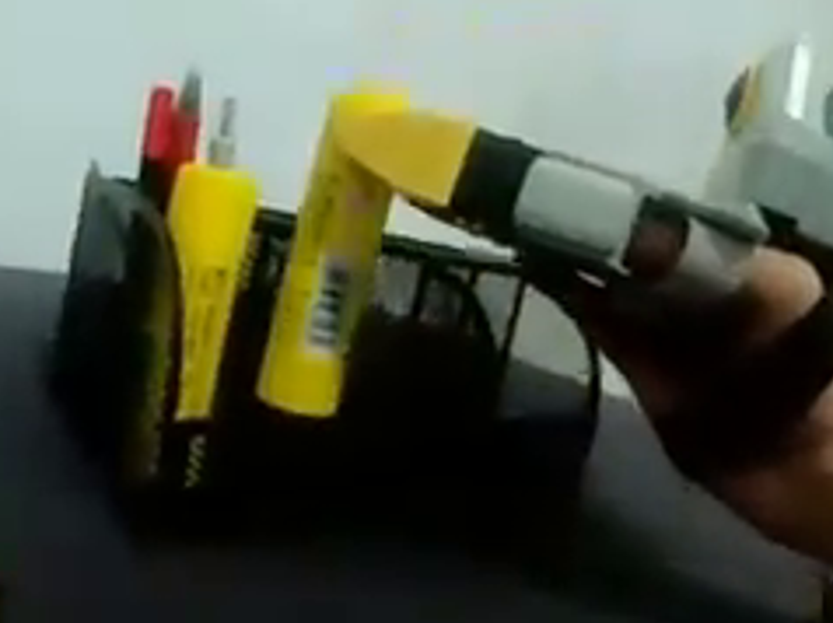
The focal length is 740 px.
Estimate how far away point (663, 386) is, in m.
0.237
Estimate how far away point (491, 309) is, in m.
0.384
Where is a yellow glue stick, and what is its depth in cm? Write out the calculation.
Location: (316, 288)
Endpoints: (294, 414), (375, 91)
Apparent size = sqrt((375 - 294)^2 + (414 - 91)^2) = 333 px
True size ≈ 11.1 cm
Distance from the camera = focal length * true size / apparent size = 740 * 11.1 / 333 = 24.7 cm
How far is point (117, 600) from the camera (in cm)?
17.0
